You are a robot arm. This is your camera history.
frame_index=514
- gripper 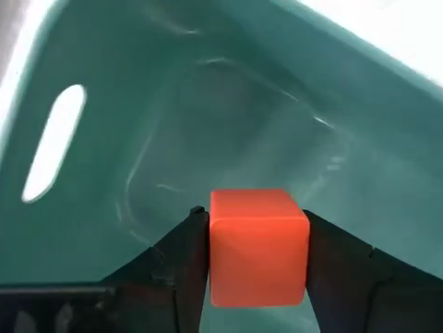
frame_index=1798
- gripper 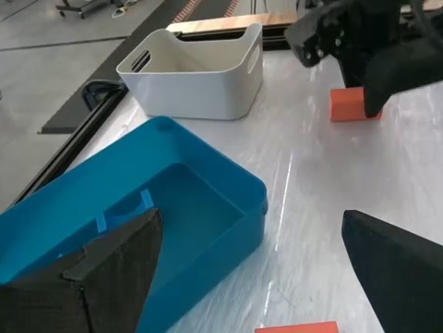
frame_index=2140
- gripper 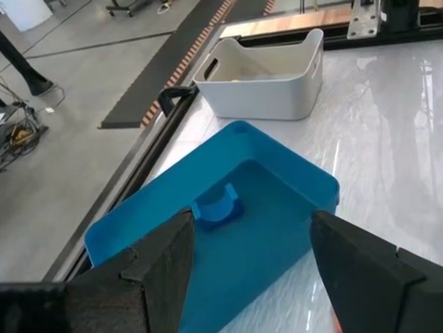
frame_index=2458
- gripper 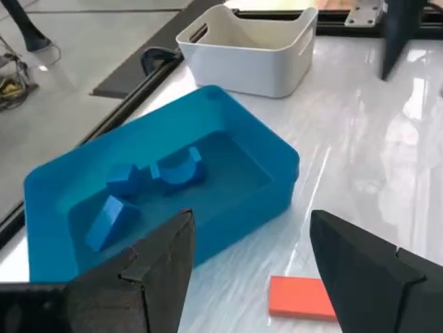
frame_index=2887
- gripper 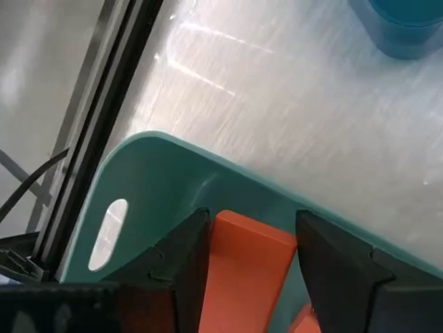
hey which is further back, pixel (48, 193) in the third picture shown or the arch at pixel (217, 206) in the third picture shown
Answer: Pixel (48, 193) in the third picture shown.
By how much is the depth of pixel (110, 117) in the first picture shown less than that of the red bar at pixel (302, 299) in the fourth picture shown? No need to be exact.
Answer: 11cm.
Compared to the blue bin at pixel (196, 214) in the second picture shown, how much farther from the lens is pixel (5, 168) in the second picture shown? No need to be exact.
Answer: 175cm.
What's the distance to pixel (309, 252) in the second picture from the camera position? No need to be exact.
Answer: 27cm.
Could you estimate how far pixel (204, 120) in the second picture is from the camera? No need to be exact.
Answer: 44cm.
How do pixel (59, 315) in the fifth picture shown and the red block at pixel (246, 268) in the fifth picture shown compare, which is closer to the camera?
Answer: Pixel (59, 315) in the fifth picture shown.
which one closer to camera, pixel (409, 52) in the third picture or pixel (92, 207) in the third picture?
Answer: Pixel (409, 52) in the third picture.
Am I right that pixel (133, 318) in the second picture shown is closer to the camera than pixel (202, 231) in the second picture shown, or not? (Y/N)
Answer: Y.
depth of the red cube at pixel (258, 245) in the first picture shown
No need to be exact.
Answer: 9cm.
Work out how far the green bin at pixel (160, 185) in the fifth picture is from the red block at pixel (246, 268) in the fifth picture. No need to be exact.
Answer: 11cm.
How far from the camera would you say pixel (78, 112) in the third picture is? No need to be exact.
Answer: 284cm.
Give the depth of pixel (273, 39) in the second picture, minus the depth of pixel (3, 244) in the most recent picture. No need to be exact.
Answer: 23cm.
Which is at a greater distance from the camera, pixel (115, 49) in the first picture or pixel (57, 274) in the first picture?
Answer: Pixel (57, 274) in the first picture.
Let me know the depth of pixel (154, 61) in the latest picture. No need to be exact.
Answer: 24cm.
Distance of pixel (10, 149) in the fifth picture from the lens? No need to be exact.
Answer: 176cm.
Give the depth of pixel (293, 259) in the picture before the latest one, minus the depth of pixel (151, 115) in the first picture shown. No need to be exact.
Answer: 12cm.
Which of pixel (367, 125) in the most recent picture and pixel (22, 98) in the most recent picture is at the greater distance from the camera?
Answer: Pixel (22, 98) in the most recent picture.
